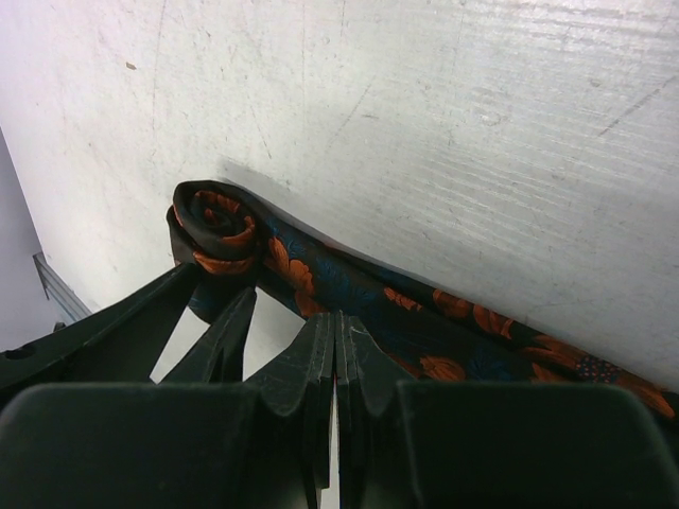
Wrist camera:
Between the spot at <89, 283> and the spot at <668, 139>, the object deeper in the scene is the spot at <89, 283>.
The camera is separated from the spot at <140, 378> by 18.4 centimeters.
The spot at <308, 293> appears at a camera distance of 19.6 centimeters.
